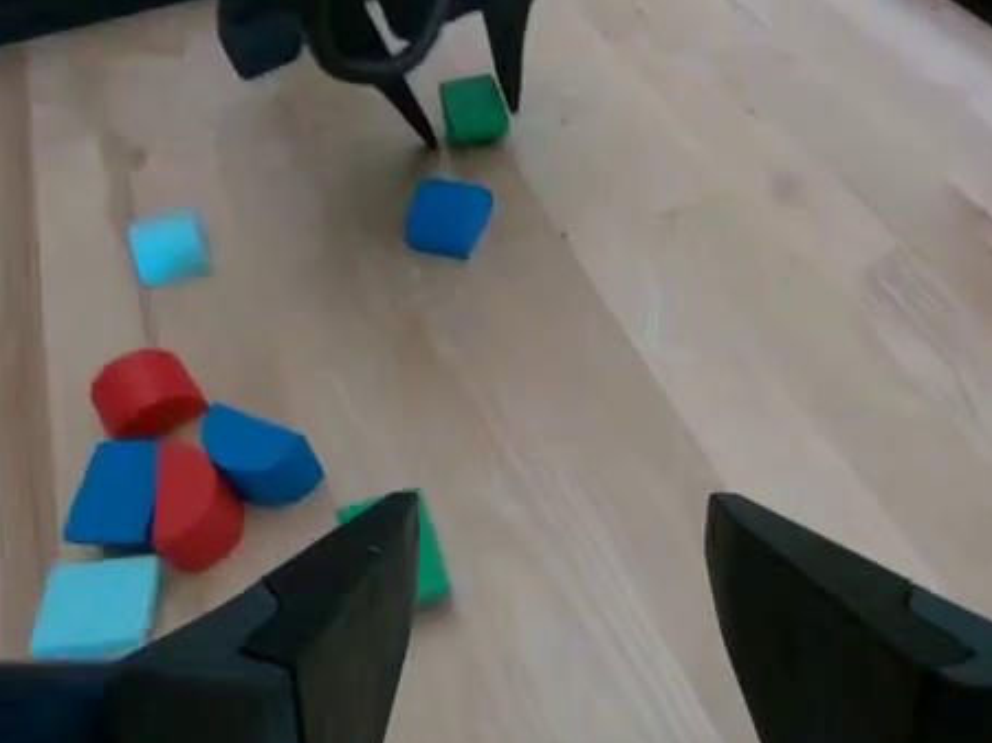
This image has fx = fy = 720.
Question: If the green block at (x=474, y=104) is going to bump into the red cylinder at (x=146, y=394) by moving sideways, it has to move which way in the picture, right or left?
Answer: Left

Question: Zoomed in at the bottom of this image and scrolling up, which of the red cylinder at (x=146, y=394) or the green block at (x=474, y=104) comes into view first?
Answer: The red cylinder

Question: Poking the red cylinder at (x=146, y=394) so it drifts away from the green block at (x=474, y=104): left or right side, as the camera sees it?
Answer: Right

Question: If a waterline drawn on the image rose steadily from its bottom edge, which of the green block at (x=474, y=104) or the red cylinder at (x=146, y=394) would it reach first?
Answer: The red cylinder

